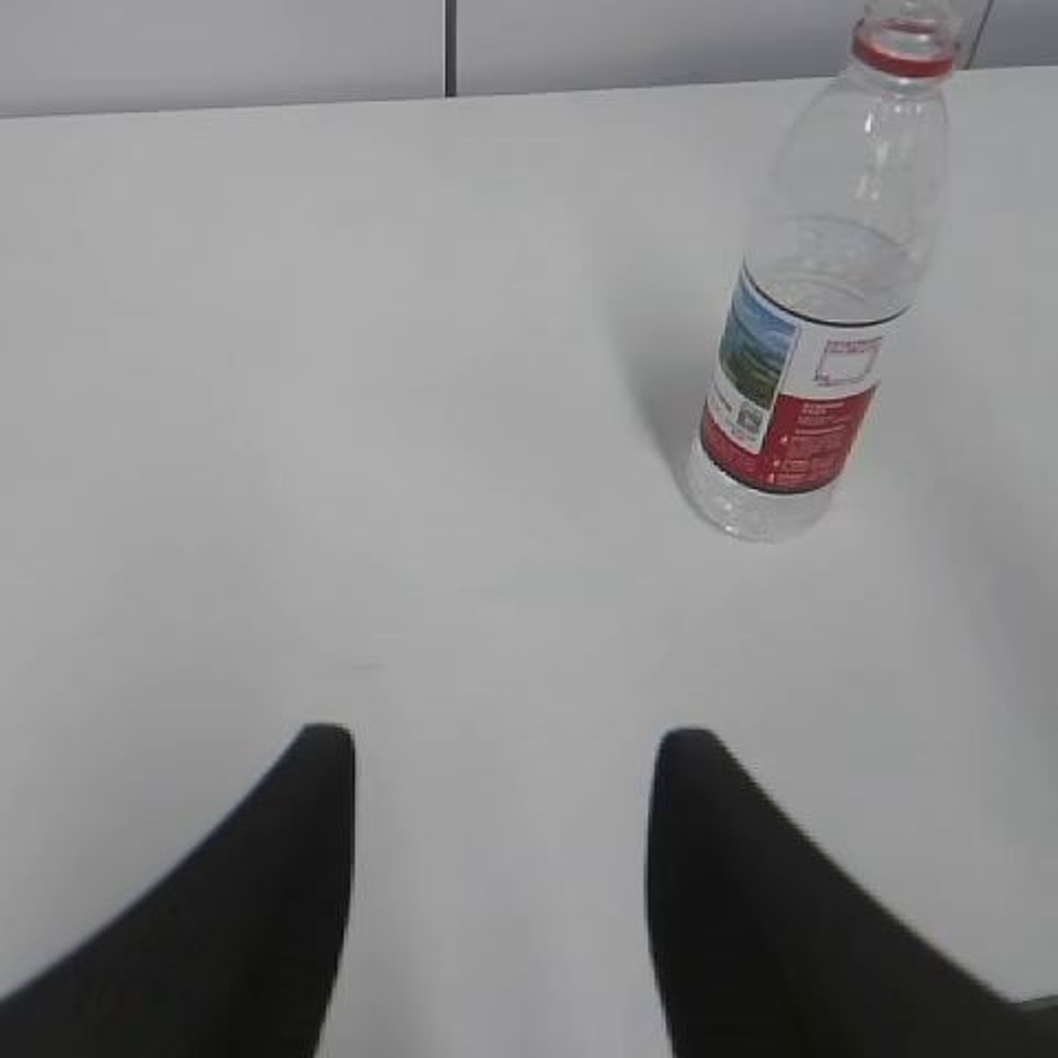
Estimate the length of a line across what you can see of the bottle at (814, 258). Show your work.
Real size: about 6.0 cm
Edges: (747, 233), (916, 297)
Apparent size = sqrt((916 - 747)^2 + (297 - 233)^2) = 181 px
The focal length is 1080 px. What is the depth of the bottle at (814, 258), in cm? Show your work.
Distance from the camera = focal length * real size / apparent size = 1080 * 6.0 / 181 = 35.8 cm
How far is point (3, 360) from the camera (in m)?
0.514
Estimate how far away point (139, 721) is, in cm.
38.9
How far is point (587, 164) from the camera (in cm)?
65.4
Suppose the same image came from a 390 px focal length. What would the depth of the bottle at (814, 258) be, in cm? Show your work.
Distance from the camera = focal length * real size / apparent size = 390 * 6.0 / 181 = 12.9 cm
